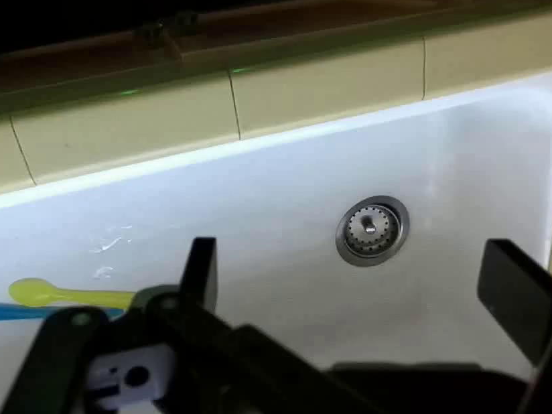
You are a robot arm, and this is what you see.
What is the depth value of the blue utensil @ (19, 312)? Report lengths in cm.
58
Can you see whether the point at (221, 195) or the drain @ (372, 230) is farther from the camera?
drain @ (372, 230)
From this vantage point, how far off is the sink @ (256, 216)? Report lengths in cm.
62
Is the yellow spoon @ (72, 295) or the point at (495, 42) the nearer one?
point at (495, 42)
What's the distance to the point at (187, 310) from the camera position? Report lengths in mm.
112
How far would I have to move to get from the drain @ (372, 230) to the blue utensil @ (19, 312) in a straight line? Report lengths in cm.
46
